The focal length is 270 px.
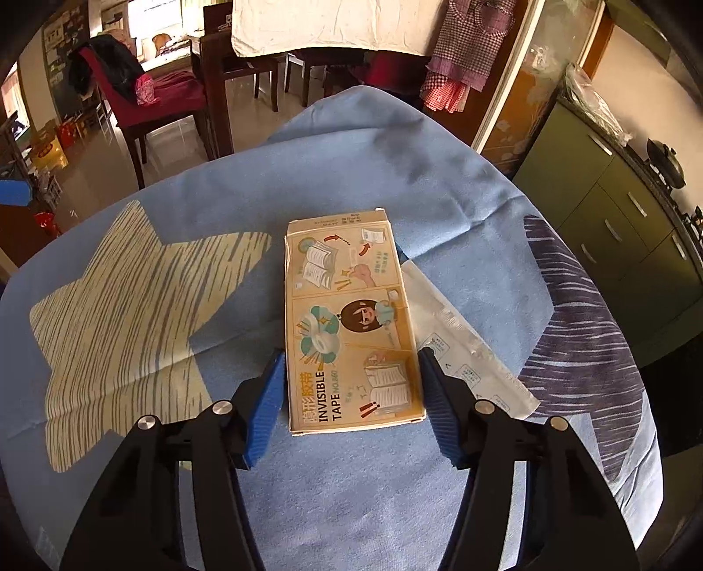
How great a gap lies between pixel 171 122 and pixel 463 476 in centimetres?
150.5

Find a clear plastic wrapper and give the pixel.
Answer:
(466, 352)

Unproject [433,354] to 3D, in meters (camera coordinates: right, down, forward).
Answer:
(0.035, 0.027, 0.107)

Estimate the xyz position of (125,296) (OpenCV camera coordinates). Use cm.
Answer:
(-14.2, 0.4, 12.9)

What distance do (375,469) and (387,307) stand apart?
7.6 centimetres

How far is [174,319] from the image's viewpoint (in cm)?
12.8

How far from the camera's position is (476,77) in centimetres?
66.8

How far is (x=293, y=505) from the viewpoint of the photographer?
0.091 metres

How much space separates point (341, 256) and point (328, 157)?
0.123 meters

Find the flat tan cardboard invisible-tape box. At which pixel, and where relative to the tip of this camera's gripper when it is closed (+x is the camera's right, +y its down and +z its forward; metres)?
[352,325], offset (0.000, -0.021, -0.011)

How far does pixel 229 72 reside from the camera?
3.875 feet

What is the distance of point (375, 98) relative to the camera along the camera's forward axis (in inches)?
10.23

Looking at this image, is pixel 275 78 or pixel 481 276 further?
pixel 275 78

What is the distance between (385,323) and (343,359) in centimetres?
2.4

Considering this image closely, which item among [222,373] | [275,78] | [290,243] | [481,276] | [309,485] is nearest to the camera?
[309,485]

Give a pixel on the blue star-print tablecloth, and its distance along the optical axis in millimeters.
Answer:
[360, 175], 201 millimeters

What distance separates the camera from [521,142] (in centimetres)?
105.8

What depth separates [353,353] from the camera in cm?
11.3

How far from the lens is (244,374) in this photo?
0.120 meters

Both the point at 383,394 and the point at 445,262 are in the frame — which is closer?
the point at 383,394
